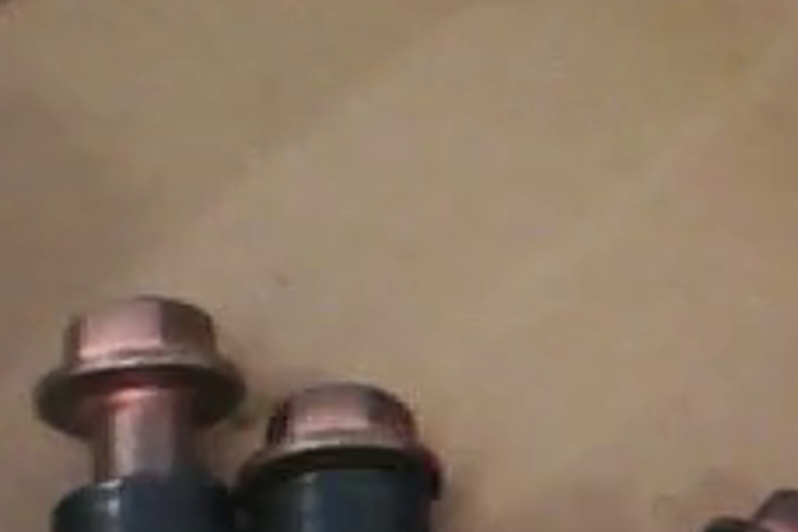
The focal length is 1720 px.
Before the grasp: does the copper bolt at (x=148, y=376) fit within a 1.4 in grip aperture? Yes
